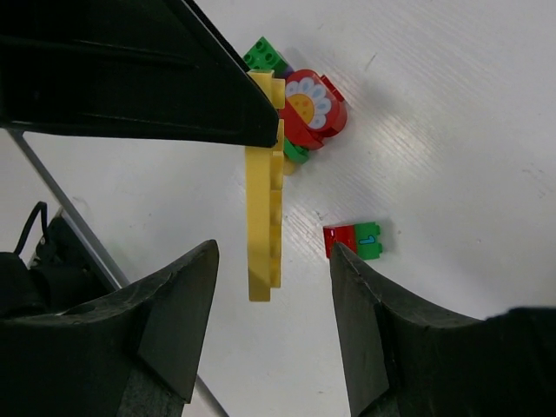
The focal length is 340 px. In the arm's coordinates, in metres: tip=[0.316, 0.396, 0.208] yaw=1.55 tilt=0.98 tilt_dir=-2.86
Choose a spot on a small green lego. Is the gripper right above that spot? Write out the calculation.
Small green lego: at (298, 154)
Where the gripper would land: (272, 249)
Gap right in the picture ≈ -0.051 m, ignoring height (the point only appears right of the landing spot because of the viewpoint)
Gap up in the picture ≈ 0.074 m
Picture right, in the arm's axes = (cos(yaw), sin(yaw)) = (cos(1.55), sin(1.55)) = (0.021, 1.000)
Picture up, in the arm's axes = (-sin(yaw), cos(yaw)) = (-1.000, 0.021)
Move = gap right × picture right + gap up × picture up = -0.051 × (0.021, 1.000) + 0.074 × (-1.000, 0.021) = (-0.075, -0.049) m
Target = tip + move = (0.316, 0.396) + (-0.075, -0.049) = (0.241, 0.347) m
Distance to move = √((-0.075)² + (-0.049)²) = 0.090 m
Lined up (within 0.02 m)? 0.090 ≥ 0.02, so no
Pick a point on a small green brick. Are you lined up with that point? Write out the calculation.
Small green brick: at (369, 248)
Where the gripper would land: (272, 249)
Gap right in the picture ≈ 0.013 m
Gap up in the picture ≈ -0.011 m
Picture right, in the arm's axes = (cos(yaw), sin(yaw)) = (cos(1.55), sin(1.55)) = (0.021, 1.000)
Picture up, in the arm's axes = (-sin(yaw), cos(yaw)) = (-1.000, 0.021)
Move = gap right × picture right + gap up × picture up = 0.013 × (0.021, 1.000) + (-0.011) × (-1.000, 0.021) = (0.011, 0.013) m
Target = tip + move = (0.316, 0.396) + (0.011, 0.013) = (0.327, 0.409) m
Distance to move = √(0.011² + 0.013²) = 0.017 m
Lined up (within 0.02 m)? 0.017 < 0.02, so yes
